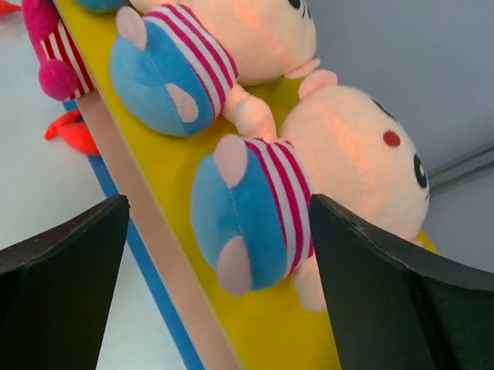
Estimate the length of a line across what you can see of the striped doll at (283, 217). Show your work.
True size: about 14.0 cm
Endpoints: (214, 268), (403, 130)
Size in pixels = sqrt((403 - 214)^2 + (268 - 130)^2) = 234 px
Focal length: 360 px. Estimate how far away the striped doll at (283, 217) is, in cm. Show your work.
Distance from the camera = focal length * true size / size in pixels = 360 * 14.0 / 234 = 21.5 cm
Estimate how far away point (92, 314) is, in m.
0.108
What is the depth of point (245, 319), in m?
0.240
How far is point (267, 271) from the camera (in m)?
0.196
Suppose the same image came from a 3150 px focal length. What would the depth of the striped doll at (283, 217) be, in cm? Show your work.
Distance from the camera = focal length * true size / size in pixels = 3150 * 14.0 / 234 = 188.5 cm
